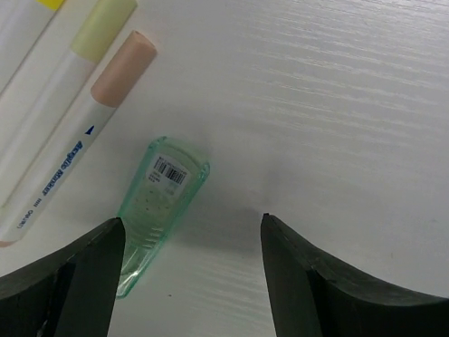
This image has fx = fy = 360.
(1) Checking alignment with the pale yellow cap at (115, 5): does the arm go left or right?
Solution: Left
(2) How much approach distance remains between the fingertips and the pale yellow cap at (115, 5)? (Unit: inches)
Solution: Roughly 2.3 in
